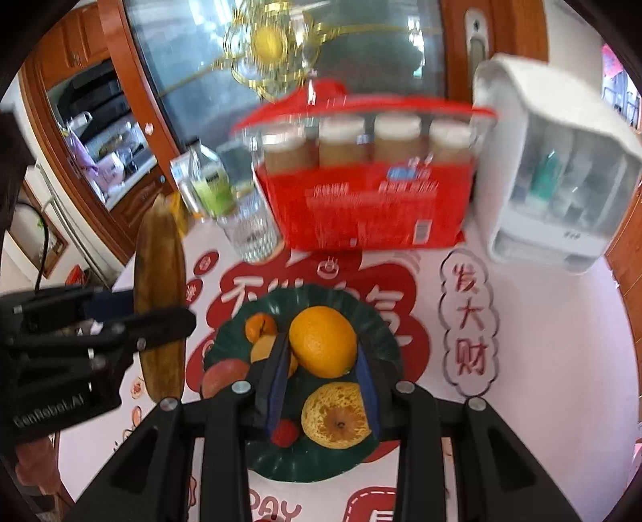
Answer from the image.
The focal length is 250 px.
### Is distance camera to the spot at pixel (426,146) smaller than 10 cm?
no

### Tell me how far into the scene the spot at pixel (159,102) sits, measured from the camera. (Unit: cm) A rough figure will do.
37

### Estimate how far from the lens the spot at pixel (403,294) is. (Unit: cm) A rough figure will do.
32

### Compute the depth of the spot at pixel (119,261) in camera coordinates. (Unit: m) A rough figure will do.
1.05

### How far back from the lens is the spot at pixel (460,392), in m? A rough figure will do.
0.23

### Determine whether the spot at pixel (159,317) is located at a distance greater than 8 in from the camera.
no

